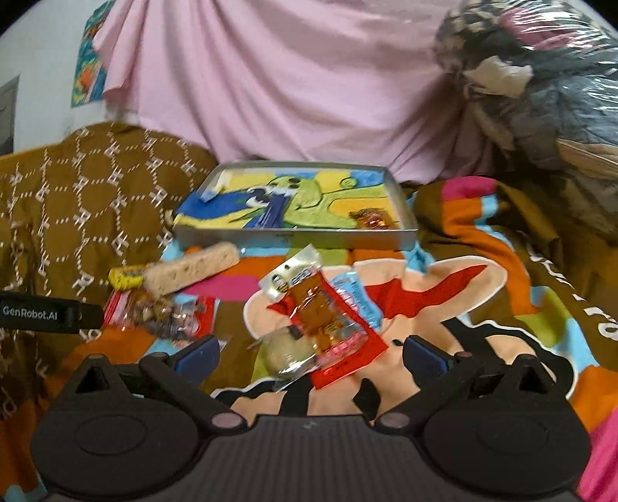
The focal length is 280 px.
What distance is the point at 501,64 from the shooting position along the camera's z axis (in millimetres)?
270

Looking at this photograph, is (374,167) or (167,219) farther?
(374,167)

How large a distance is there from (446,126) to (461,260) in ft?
1.291

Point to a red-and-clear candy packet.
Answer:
(328, 321)

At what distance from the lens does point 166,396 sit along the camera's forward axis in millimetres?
65

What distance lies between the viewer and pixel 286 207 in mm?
462

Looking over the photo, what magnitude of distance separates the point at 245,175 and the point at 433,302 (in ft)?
1.481

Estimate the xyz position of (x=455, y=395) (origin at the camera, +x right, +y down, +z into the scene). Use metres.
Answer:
(0.039, 0.034, 0.064)

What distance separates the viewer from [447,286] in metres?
0.321

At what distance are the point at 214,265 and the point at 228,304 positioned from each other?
0.057 metres

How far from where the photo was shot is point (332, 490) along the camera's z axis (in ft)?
0.121

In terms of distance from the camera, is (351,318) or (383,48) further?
(383,48)

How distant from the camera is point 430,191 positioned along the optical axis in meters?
0.444

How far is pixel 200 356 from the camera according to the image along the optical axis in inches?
4.14

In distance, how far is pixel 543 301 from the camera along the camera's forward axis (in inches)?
10.08

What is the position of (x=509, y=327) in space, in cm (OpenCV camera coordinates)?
(18.8, 5.6, 21.9)

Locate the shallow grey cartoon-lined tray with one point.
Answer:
[294,234]

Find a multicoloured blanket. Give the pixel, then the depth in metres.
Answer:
(483,270), 0.298 metres

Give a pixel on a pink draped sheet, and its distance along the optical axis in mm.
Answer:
[270, 89], 522 mm

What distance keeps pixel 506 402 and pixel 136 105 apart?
0.873 meters

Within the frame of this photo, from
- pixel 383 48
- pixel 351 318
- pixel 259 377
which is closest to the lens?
pixel 259 377
